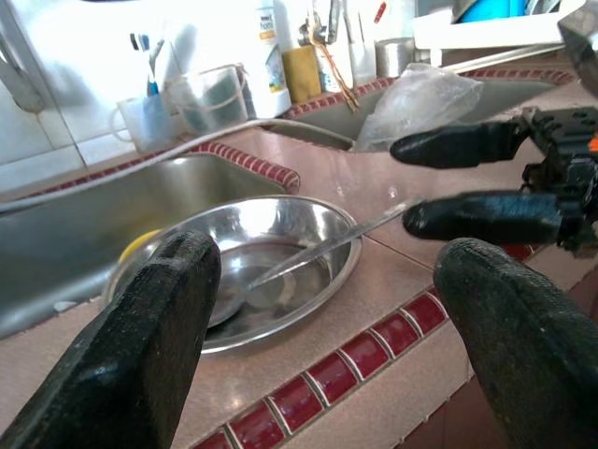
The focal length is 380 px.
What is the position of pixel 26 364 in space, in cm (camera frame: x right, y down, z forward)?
(-15.5, 8.0, 21.1)

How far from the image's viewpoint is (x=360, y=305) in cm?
20.3

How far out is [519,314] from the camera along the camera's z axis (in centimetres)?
6.9

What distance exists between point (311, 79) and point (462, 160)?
0.548 m

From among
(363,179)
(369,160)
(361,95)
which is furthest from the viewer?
(361,95)

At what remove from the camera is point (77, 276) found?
0.548 meters

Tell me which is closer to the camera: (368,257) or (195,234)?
(195,234)

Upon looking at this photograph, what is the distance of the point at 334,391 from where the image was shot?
0.169 m

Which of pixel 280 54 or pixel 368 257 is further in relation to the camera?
pixel 280 54

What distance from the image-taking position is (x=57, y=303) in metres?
0.531

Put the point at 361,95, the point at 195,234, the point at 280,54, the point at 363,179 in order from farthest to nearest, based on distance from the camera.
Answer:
the point at 361,95 > the point at 280,54 > the point at 363,179 > the point at 195,234

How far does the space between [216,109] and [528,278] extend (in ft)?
1.791

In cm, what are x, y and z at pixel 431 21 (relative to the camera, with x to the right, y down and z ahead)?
(27.7, -42.8, 79.6)

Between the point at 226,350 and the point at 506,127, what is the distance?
0.690 ft

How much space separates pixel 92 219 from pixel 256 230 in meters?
0.374

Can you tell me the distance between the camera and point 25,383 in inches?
7.77

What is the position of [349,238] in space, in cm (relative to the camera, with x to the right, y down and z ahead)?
(2.8, 0.9, 21.4)

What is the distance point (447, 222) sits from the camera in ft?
0.607

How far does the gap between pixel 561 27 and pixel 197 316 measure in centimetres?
20.6

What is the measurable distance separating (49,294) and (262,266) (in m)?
0.437

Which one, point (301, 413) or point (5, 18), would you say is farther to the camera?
point (5, 18)

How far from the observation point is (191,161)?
576 millimetres

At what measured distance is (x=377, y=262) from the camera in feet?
0.769
